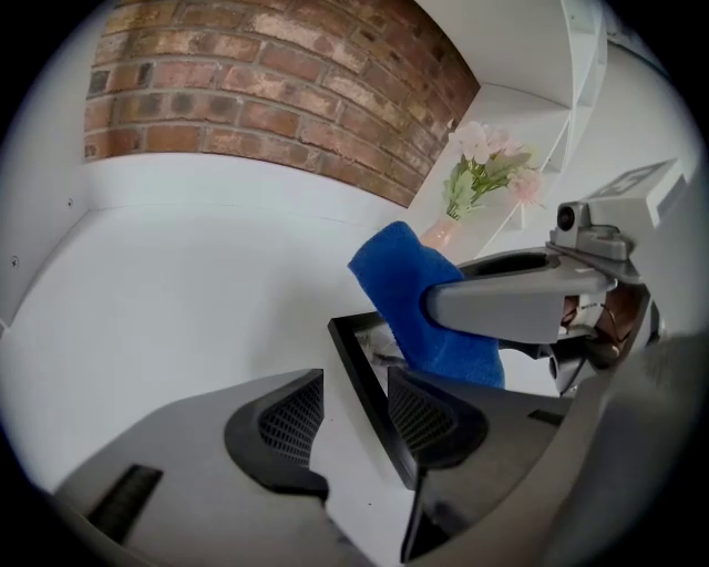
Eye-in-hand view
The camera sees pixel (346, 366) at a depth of 12.7 cm.
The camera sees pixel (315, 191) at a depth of 29.4 cm.
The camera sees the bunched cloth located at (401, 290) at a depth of 9.3 cm.
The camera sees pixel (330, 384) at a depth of 11.4 cm.
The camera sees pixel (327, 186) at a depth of 29.9 cm.
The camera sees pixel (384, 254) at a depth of 9.1 cm.
